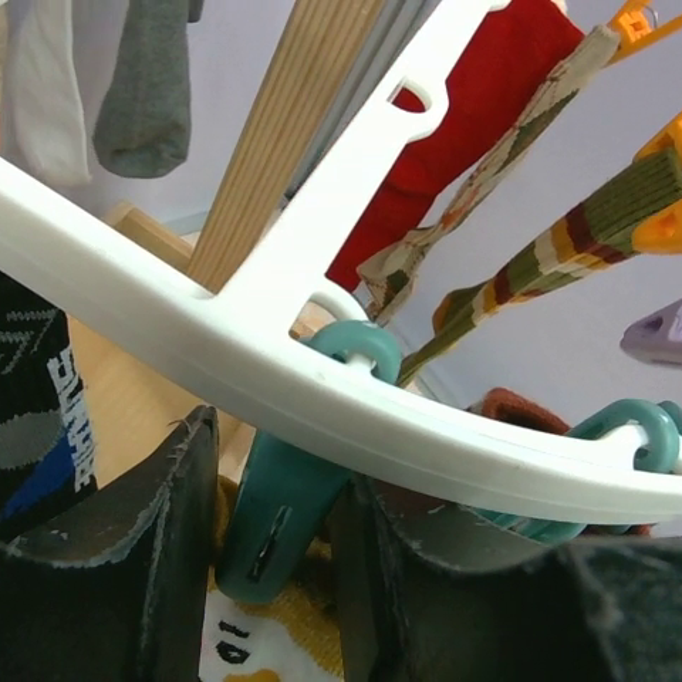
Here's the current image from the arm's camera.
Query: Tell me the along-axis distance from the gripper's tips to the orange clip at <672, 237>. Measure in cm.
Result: About 7.4 cm
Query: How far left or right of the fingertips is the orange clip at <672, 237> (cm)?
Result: Right by 13.2 cm
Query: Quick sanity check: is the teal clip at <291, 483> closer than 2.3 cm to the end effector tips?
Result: No
